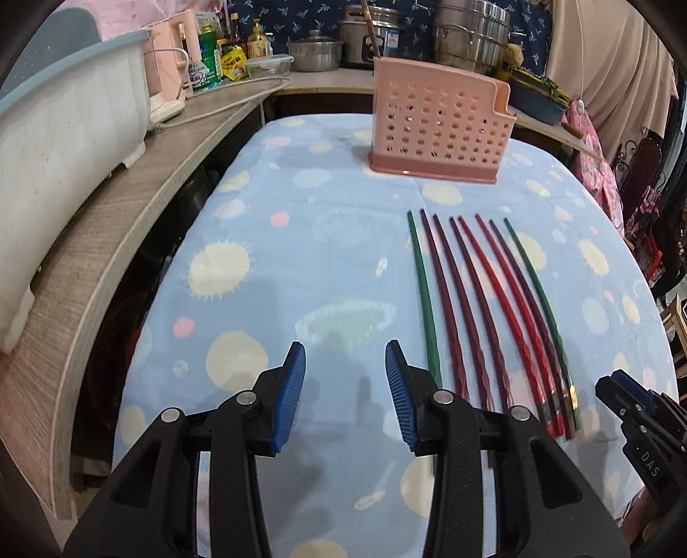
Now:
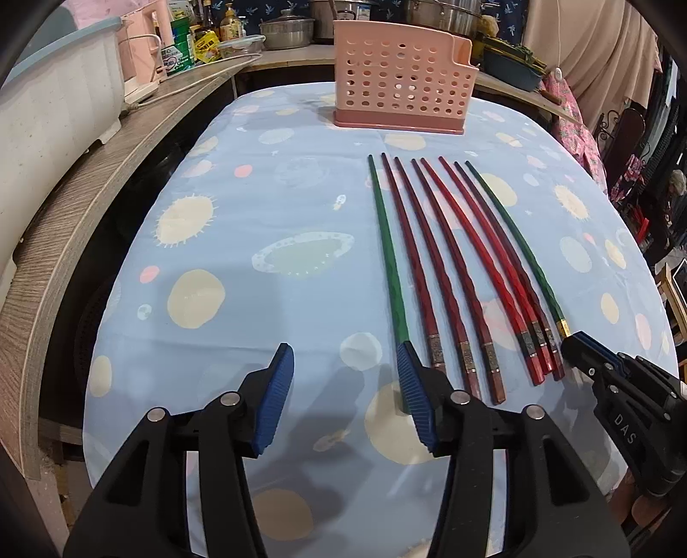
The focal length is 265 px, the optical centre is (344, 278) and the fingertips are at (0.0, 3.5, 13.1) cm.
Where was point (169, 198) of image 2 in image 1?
[200, 240]
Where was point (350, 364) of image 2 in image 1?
[391, 435]
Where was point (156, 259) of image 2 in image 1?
[190, 312]
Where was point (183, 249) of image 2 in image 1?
[220, 304]
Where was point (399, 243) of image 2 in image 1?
[438, 315]
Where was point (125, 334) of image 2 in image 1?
[159, 388]
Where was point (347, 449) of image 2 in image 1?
[384, 508]
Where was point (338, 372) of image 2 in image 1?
[380, 443]
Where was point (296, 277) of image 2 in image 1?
[340, 349]
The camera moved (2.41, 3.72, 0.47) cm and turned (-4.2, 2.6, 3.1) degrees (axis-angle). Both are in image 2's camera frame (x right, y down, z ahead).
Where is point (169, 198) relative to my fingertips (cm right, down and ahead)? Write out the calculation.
Match in image 1: (200, 240)
Lens distortion: too large to triangulate
Depth ≈ 22.6 cm
Right of the camera ≈ -18.5 cm
Down from the camera ≈ -8.4 cm
Offset = (right, down, depth) - fingertips = (-18.5, -8.4, 22.6) - (0.0, 3.5, 13.1) = (-18.5, -11.9, 9.5) cm
Between the fingers? no
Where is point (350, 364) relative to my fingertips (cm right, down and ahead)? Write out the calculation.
Match in image 1: (391, 435)
Lens distortion: too large to triangulate
Depth ≈ 14.6 cm
Right of the camera ≈ 0.4 cm
Down from the camera ≈ 4.9 cm
Offset = (right, down, depth) - fingertips = (0.4, 4.9, 14.6) - (0.0, 3.5, 13.1) = (0.4, 1.4, 1.5) cm
Between the fingers? no
